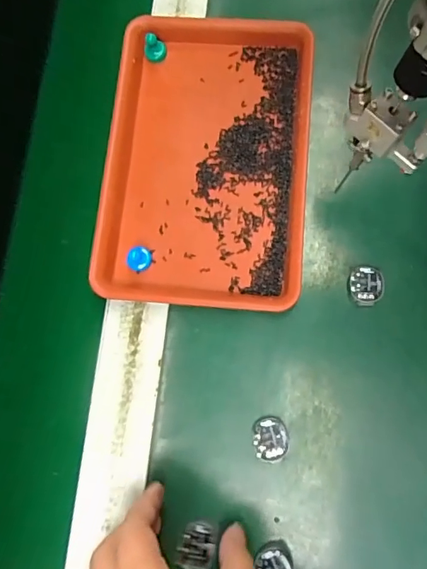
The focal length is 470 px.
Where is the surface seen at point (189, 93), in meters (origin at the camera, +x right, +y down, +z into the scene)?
(-0.020, -0.162, 0.387)

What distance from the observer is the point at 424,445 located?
34.2 cm

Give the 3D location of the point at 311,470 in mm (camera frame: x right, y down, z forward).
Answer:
(70, 130, 345)

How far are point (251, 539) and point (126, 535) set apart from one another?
9.6cm

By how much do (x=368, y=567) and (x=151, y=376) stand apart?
199 millimetres

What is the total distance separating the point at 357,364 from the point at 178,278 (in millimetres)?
151

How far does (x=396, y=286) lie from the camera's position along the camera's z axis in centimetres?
35.4

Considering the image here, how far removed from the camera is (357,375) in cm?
35.3

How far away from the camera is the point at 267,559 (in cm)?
33.7

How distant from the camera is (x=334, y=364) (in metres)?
0.354

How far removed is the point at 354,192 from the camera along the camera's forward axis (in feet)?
1.157

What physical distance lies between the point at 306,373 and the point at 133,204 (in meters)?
0.187

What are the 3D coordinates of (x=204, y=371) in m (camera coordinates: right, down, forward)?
(-0.006, 0.063, 0.359)

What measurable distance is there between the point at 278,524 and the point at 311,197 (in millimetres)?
236

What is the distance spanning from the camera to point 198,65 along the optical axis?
38.9cm

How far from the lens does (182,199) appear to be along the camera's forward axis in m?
0.378

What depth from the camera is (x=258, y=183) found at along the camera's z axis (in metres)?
0.370

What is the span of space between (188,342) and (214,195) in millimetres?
117
